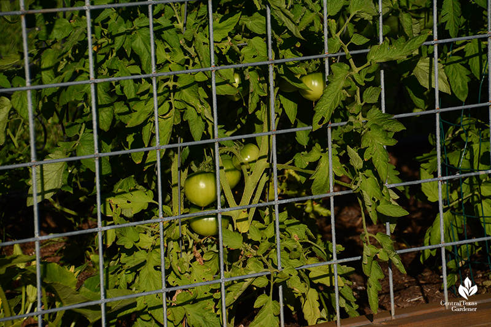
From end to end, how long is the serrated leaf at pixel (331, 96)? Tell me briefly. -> 0.120 m, roughly.
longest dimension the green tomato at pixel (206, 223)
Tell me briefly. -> Somewhere around 0.068 m.
